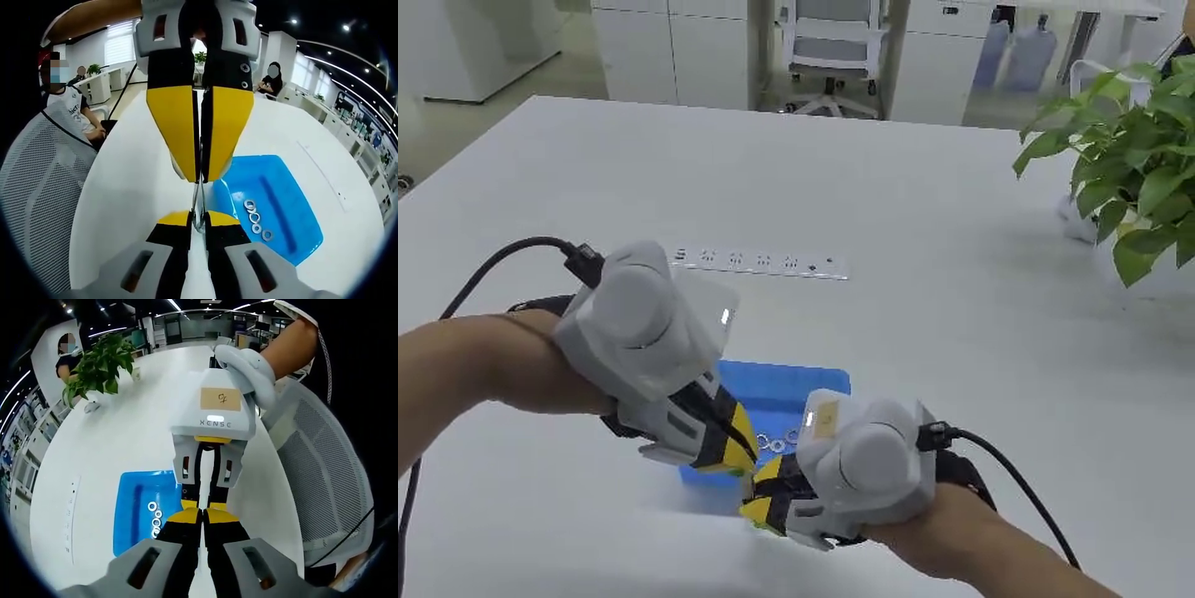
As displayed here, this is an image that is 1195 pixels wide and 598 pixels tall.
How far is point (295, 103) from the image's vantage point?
91.55 inches

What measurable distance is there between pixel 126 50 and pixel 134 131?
15.084ft

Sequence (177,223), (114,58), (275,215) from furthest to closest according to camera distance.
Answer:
(114,58), (275,215), (177,223)

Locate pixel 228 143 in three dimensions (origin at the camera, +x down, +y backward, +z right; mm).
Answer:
(-4, -60, 13)

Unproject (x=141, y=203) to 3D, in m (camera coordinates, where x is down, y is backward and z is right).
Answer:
(0.074, -0.167, -0.087)

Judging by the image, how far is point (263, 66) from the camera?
3.233m

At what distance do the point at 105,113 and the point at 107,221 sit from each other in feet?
3.043

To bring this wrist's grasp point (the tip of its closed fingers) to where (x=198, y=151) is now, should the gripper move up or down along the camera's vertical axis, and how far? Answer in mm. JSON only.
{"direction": "up", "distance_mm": 62}

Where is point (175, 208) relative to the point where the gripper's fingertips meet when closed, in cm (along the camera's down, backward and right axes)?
(1.6, -4.5, -3.9)

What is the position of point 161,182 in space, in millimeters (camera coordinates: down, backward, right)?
(48, -201, -62)

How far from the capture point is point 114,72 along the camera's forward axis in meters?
2.719

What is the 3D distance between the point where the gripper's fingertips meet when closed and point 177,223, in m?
0.050

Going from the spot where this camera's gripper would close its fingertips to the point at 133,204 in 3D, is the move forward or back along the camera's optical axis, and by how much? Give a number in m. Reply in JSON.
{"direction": "forward", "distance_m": 0.037}

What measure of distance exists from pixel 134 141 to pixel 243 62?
276 mm

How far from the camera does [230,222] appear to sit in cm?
8.2

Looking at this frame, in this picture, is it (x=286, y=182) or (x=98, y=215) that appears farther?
(x=286, y=182)

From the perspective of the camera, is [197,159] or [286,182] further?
[286,182]

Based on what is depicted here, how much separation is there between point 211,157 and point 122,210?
0.168 m

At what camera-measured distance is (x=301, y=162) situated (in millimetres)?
278

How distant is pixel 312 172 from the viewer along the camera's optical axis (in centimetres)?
25.1

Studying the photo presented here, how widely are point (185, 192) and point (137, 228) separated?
9.2 centimetres

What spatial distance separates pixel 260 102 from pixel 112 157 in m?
0.691

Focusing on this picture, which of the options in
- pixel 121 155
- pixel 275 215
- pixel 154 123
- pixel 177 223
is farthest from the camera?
pixel 154 123

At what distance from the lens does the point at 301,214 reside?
5.12 inches

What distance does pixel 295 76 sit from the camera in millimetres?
3188

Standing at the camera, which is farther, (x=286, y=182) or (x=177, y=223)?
(x=286, y=182)

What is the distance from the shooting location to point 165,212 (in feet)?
0.533
